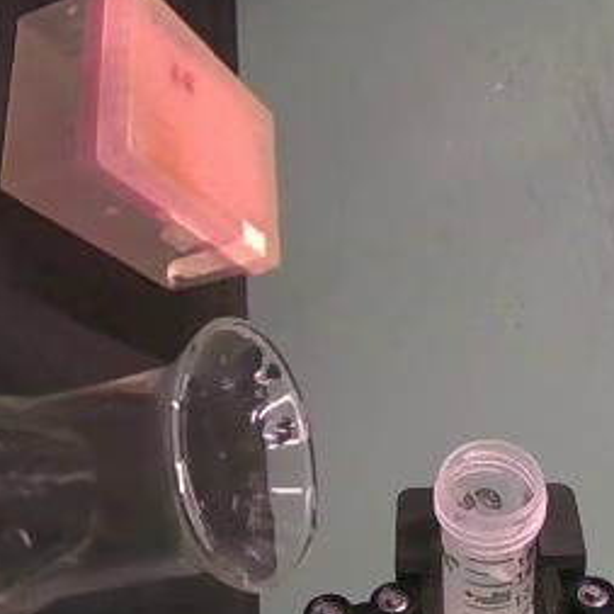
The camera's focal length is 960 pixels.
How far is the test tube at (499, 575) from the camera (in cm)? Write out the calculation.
True size ≈ 1.4 cm
Opposite edges: (442, 575), (532, 575)
Size in the image = 532 − 442 = 90 px
Depth = focal length × true size / size in the image = 960 × 1.4 / 90 = 14.9 cm
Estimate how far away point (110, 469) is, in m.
0.148
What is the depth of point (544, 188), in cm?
83.2
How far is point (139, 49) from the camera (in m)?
0.356
